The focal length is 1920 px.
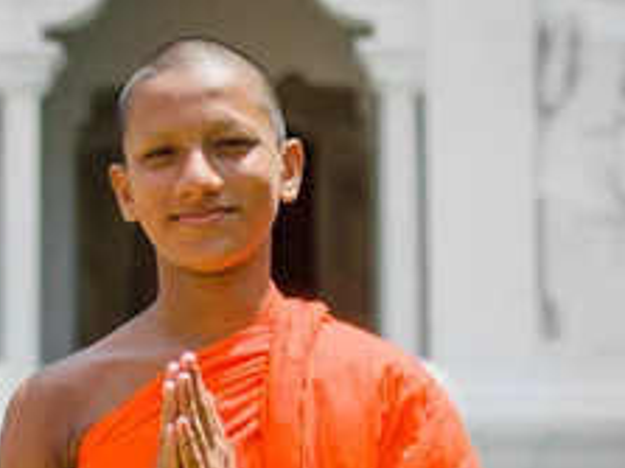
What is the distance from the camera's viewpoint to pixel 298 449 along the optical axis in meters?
2.08

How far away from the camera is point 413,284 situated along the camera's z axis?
9464mm

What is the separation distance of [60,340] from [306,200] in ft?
6.61

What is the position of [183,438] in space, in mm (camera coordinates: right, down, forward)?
(-134, 212, 1990)

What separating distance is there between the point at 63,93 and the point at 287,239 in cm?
198

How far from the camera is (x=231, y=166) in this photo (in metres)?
2.16

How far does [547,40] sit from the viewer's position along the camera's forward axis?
9.63 m

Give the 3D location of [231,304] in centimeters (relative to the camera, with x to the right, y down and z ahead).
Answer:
(-9, 8, 222)

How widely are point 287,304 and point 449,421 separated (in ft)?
0.79

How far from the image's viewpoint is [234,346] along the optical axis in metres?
2.19

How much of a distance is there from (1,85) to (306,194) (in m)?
4.01

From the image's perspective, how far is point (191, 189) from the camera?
2.13 meters

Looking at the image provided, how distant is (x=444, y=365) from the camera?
9.35 metres

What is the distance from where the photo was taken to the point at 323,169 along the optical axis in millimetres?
12813

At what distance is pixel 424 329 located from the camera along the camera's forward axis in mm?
9914

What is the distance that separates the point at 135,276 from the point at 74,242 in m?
0.70

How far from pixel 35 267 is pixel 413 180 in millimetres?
1923

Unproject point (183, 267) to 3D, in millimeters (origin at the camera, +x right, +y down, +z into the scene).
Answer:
(-148, 39, 2204)
